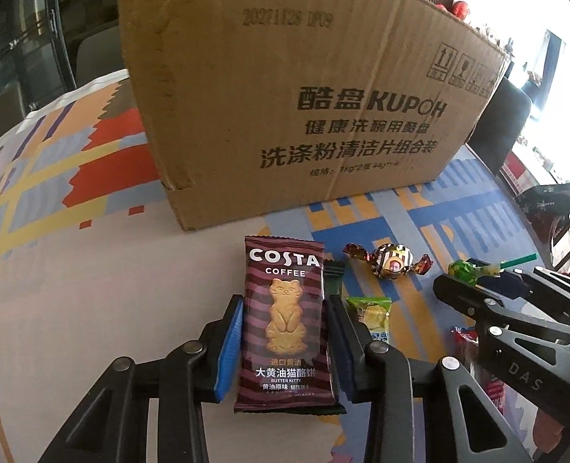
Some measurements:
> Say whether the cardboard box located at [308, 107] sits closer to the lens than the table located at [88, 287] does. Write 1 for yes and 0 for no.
1
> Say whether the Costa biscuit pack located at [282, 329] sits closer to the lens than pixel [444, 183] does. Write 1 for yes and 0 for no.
1
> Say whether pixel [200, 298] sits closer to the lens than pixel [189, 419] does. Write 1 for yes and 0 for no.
0
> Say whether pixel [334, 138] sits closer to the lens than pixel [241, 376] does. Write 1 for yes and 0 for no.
0
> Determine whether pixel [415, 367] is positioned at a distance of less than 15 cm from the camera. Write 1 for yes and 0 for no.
1
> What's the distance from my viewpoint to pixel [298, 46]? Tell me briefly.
Roughly 7.4 cm from the viewpoint.
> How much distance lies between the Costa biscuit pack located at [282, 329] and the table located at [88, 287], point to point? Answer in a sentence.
My estimate is 13.5 cm.
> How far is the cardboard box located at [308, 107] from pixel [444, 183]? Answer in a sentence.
I get 19.2 cm.
